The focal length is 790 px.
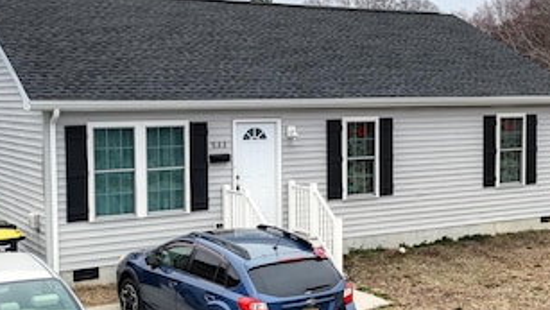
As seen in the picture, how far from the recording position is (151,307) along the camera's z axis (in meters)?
10.3

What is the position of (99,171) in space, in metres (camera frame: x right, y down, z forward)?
(-2.84, 0.26, 12.89)

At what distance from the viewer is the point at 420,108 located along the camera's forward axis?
16031mm

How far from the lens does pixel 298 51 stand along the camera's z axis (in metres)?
16.7

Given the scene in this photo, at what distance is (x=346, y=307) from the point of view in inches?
342

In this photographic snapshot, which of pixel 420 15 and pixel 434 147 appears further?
pixel 420 15

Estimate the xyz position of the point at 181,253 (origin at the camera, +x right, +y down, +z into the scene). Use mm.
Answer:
(-1145, 1212, 9787)

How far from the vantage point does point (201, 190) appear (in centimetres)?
1375

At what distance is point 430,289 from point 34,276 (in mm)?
6891

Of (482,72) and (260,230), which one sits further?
(482,72)

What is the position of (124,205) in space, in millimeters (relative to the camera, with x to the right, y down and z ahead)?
(-2486, 828, 13162)

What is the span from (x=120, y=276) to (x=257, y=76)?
5247 millimetres

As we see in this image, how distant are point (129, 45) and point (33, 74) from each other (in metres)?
2.58

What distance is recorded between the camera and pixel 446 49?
19023mm

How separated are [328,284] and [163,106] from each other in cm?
547

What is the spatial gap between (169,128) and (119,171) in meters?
1.13

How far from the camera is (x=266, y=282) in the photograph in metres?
8.45

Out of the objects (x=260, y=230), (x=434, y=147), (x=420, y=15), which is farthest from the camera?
(x=420, y=15)

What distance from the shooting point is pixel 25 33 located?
14271 millimetres

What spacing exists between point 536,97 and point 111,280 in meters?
9.89

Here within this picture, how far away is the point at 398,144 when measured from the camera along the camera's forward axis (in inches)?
624

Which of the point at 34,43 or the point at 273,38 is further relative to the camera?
the point at 273,38

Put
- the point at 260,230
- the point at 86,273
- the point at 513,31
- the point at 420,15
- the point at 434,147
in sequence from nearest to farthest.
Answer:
the point at 260,230 < the point at 86,273 < the point at 434,147 < the point at 420,15 < the point at 513,31
